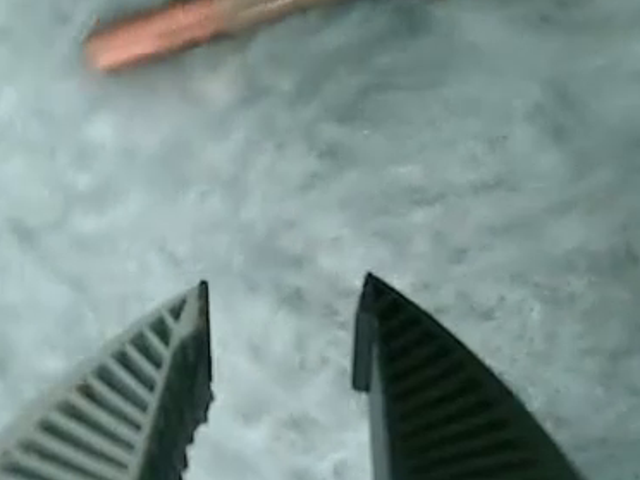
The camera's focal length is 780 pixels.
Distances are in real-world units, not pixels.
What's the as-the-crow-flies distance from the point at (88, 6) to the point at (503, 153)?
3.6 inches

What distance separates the point at (418, 150) from the camera?
6.4 inches

Tell me the distance between the camera and the point at (503, 153).
6.4 inches

How much is the distance from the point at (36, 343) to the point at (145, 346)?
3.5 inches

How much distance separates the camera from the point at (88, 6)?
6.3 inches

